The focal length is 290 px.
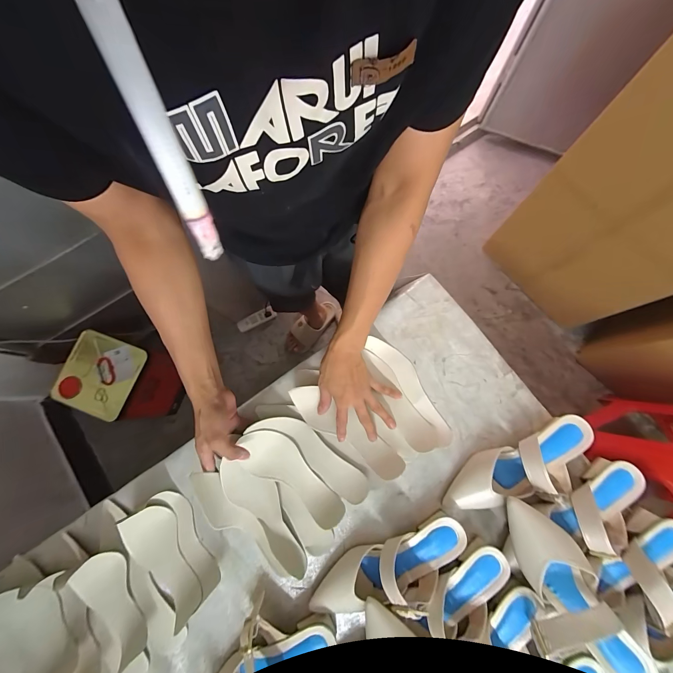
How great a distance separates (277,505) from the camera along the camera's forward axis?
1.566 ft

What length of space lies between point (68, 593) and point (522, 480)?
28.74 inches

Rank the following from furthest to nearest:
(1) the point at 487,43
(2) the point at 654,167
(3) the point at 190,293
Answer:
(2) the point at 654,167
(3) the point at 190,293
(1) the point at 487,43

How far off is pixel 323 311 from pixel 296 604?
0.950m

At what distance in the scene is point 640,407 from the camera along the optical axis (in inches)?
41.67

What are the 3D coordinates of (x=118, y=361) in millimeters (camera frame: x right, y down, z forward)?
(-671, 78, 903)

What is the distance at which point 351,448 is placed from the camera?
50.1 centimetres

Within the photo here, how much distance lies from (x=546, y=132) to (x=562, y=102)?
96mm

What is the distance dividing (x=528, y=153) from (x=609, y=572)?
5.205 feet

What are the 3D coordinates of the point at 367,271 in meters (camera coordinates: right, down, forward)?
(0.041, -0.085, 0.386)

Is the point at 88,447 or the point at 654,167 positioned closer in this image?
the point at 654,167

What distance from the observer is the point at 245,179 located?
24.3cm

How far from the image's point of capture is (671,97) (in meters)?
0.773

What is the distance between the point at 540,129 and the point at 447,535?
1.540 metres

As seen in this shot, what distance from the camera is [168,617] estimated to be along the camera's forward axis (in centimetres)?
45.1

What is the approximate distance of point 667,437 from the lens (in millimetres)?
1055

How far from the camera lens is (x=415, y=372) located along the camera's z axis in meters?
0.528

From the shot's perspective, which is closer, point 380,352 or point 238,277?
point 380,352

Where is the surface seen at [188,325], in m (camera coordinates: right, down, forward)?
(-0.198, -0.015, 0.394)

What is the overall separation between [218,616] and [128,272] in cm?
52.5

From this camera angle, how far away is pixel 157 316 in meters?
0.382

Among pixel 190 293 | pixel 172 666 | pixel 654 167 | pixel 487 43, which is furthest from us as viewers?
pixel 654 167

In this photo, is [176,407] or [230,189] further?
[176,407]
